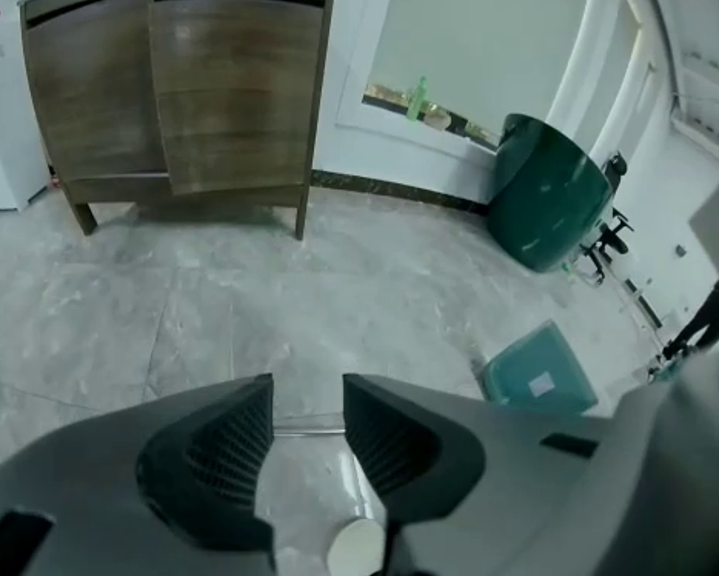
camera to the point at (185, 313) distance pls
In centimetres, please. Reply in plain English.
Measured from the camera, the point at (185, 313) is 46.8 cm away.
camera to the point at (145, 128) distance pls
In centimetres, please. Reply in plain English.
Measured from the camera, the point at (145, 128) is 33.9 cm away.
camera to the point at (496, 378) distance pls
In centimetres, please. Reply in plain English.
Measured from the camera, the point at (496, 378) is 62.7 cm away.
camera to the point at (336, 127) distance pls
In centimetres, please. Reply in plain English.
Measured from the camera, the point at (336, 127) is 93.2 cm away.
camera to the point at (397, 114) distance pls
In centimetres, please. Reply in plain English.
Measured from the camera, the point at (397, 114) is 102.7 cm away.
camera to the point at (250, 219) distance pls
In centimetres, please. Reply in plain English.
Measured from the camera, the point at (250, 219) is 78.5 cm away.
